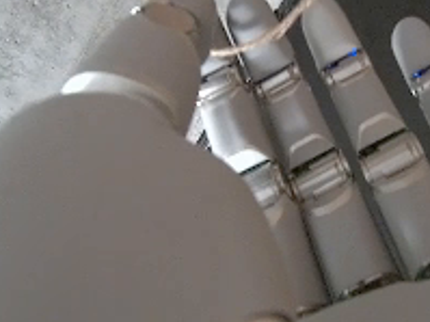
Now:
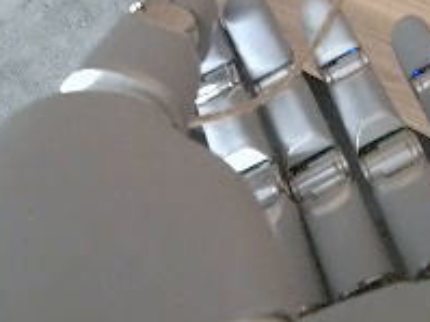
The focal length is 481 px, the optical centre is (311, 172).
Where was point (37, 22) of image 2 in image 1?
out of view
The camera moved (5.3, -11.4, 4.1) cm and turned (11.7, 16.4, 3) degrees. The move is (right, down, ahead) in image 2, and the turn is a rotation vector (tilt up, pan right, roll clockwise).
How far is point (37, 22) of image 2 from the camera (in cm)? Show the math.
In image 1: out of view, so can't triangulate
Depth: about 68.2 cm
